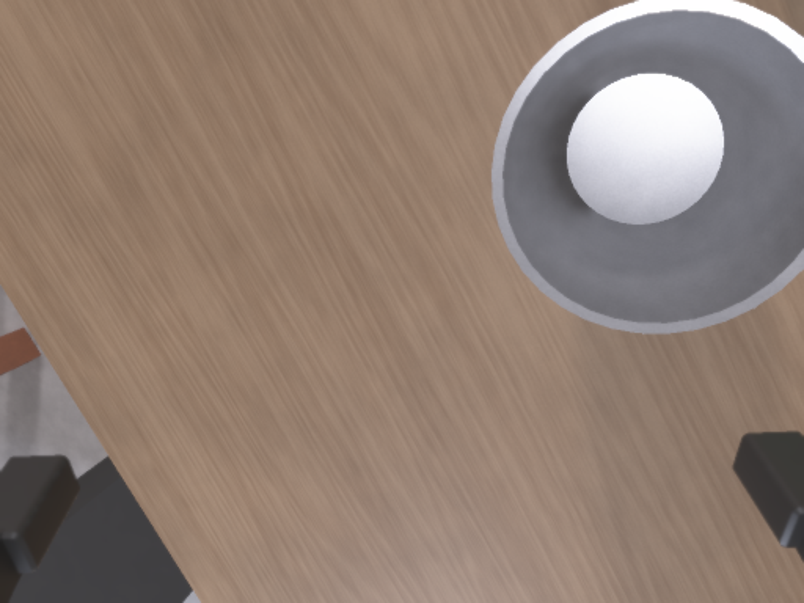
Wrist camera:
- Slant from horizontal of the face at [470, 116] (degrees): 0
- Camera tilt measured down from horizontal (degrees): 65
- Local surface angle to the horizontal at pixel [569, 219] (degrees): 80
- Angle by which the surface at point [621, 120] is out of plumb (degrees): 90
